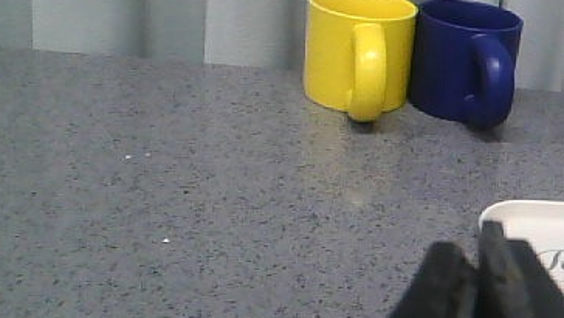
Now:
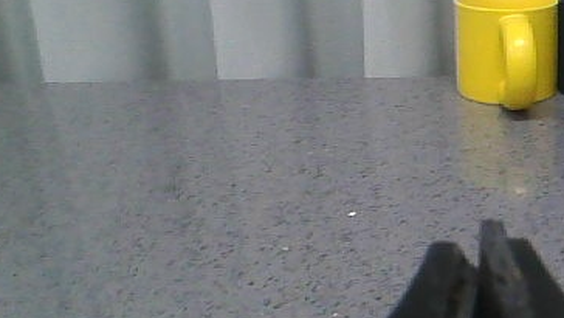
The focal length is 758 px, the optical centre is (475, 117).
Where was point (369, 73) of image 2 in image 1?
[209, 58]
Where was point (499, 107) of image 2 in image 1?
[344, 116]
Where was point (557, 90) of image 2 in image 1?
[406, 101]
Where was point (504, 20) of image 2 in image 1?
[357, 29]
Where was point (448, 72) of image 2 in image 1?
[296, 67]
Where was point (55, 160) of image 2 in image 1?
out of view
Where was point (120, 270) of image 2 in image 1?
out of view
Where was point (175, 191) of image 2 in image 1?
out of view
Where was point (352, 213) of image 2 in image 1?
[166, 240]
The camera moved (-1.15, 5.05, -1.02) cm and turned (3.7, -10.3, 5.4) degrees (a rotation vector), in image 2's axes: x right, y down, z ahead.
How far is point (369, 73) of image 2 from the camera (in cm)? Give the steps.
In image 1: (209, 58)
Lens distortion: small
With the camera's turn undone = (209, 58) rotated by (-3.7, 10.3, -5.4) degrees = (353, 127)
Disparity in y = 127 - 73 = 54 px
Pixels from centre = 127 - 117 = 10 px
Depth = (focal length * move down - pixels from centre * move ahead) / disparity = (758 * 5.05 - 10 * (-1.02)) / 54 = (3827.9 - (-10.2)) / 54 = 3838.1 / 54 = 71.1 cm
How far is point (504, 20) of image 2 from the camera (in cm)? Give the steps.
In image 1: (357, 29)
Lens distortion: small
With the camera's turn undone = (357, 29) rotated by (-3.7, 10.3, -5.4) degrees = (489, 84)
Disparity in y = 84 - 20 = 64 px
Pixels from centre = 84 - 117 = -33 px
Depth = (focal length * move down - pixels from centre * move ahead) / disparity = (758 * 5.05 - (-33) * (-1.02)) / 64 = (3827.9 - 33.66) / 64 = 3794.24 / 64 = 59.3 cm
